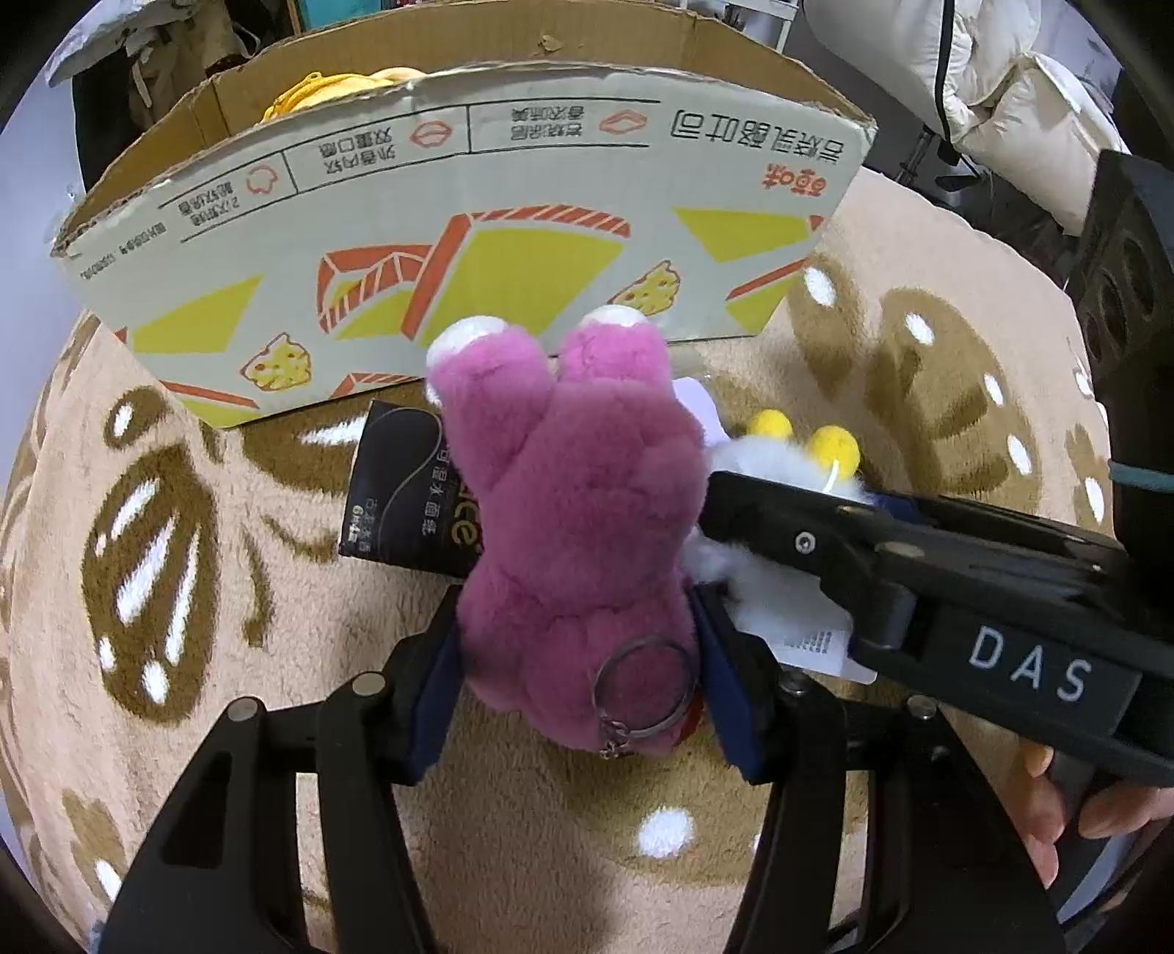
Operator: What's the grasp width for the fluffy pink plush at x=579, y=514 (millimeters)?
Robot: In reality, the fluffy pink plush at x=579, y=514 is 46mm wide.
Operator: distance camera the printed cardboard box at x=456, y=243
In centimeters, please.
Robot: The distance from the camera to the printed cardboard box at x=456, y=243 is 10.3cm.
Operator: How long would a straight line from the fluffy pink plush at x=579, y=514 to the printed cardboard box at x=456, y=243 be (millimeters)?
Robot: Measured in 3D, the distance from the fluffy pink plush at x=579, y=514 to the printed cardboard box at x=456, y=243 is 76mm.
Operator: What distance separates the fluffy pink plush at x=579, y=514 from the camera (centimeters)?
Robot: Relative to the camera, the fluffy pink plush at x=579, y=514 sits at a depth of 8.7cm.
